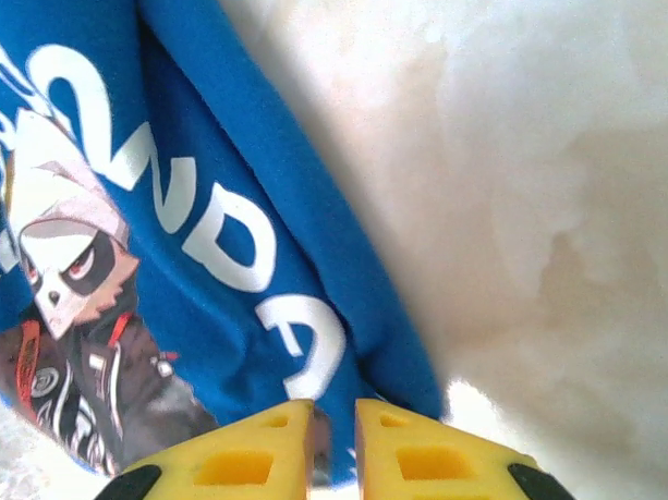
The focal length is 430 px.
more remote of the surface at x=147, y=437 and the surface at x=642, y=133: surface at x=147, y=437
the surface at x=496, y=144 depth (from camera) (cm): 8
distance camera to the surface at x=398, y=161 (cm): 10
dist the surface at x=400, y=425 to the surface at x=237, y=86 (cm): 8
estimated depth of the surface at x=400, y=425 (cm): 8
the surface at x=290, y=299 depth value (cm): 10
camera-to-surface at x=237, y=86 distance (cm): 10
